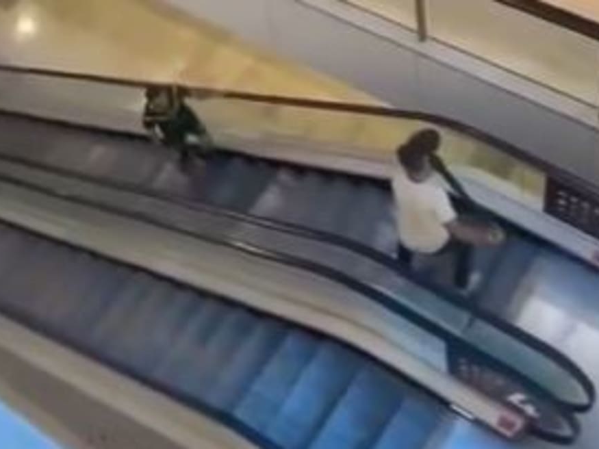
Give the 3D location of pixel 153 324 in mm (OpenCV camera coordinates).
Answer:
(-733, 499, 6110)

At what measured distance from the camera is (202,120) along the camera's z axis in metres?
6.80

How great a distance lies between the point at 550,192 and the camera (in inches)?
212

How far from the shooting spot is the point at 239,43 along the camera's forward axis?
885 centimetres

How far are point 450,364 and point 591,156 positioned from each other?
1.24 m

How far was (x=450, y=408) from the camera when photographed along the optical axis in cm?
535

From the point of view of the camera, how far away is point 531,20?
5422 millimetres

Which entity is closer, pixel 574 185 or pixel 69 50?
pixel 574 185

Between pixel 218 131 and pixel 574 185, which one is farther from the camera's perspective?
pixel 218 131

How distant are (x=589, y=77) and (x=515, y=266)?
93cm

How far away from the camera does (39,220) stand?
22.6 feet

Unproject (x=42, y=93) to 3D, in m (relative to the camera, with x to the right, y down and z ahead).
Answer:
(-1.71, -0.88, 8.16)

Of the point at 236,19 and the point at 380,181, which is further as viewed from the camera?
the point at 236,19

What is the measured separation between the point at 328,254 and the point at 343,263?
0.09m

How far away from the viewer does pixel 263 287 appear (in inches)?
222

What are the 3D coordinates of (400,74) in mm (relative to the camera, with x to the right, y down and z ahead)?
(523, -782, 6329)

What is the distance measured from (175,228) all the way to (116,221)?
0.56 meters

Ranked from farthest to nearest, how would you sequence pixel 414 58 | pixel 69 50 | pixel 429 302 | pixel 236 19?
1. pixel 69 50
2. pixel 236 19
3. pixel 414 58
4. pixel 429 302

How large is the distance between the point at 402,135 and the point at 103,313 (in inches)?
72.3

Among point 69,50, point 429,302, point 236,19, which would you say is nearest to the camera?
point 429,302

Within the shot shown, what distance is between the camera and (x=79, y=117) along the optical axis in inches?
306

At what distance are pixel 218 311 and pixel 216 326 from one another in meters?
0.08

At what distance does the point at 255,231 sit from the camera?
18.6 ft
